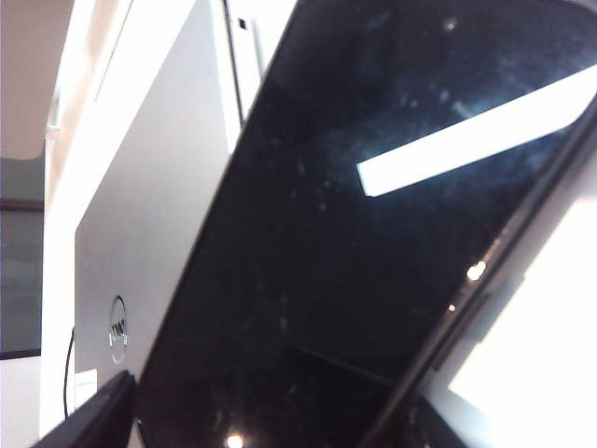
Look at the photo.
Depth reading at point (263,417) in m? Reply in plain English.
Somewhere near 0.104 meters.
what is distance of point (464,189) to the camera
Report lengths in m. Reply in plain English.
Its depth is about 0.077 meters.
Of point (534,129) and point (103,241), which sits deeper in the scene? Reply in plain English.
It's point (103,241).
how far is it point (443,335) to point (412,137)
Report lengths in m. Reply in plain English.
About 0.039 meters apart.
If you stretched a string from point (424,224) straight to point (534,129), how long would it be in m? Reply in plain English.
0.024 meters
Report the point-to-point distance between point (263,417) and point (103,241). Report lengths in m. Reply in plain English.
They're about 0.243 meters apart.
